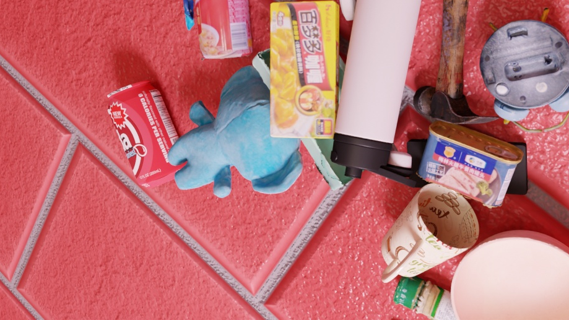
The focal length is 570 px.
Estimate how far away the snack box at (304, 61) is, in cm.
63.6
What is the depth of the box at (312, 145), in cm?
66.5
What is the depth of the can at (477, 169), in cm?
60.9
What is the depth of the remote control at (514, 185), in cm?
64.6
